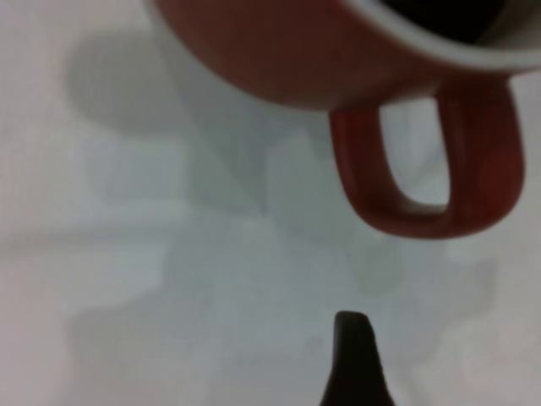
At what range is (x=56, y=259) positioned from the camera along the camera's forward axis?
0.15 m

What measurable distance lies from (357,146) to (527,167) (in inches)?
2.97

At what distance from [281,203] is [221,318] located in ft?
0.14

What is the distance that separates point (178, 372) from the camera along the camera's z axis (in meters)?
0.17

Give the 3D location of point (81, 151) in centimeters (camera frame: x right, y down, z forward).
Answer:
(-5.3, -1.6, 15.0)

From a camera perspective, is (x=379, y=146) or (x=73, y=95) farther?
(x=379, y=146)

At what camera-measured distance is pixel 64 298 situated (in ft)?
0.52

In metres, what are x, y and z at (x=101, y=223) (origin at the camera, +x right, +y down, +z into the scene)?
(-0.050, 0.005, 0.156)

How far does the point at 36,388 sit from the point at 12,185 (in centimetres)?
6.4

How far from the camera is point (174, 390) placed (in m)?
0.17

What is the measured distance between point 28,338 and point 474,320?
163 mm

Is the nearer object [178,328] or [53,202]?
[53,202]

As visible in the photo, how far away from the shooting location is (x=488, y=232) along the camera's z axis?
0.20 metres

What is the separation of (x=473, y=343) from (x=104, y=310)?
0.475ft

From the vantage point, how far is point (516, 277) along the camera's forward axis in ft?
0.69

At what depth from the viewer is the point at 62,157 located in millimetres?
148

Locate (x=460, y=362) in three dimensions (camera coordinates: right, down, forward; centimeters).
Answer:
(7.9, 6.3, 21.0)

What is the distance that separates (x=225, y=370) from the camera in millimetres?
179

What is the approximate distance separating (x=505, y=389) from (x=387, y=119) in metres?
0.13

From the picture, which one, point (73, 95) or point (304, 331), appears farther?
point (304, 331)

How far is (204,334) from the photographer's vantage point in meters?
0.17
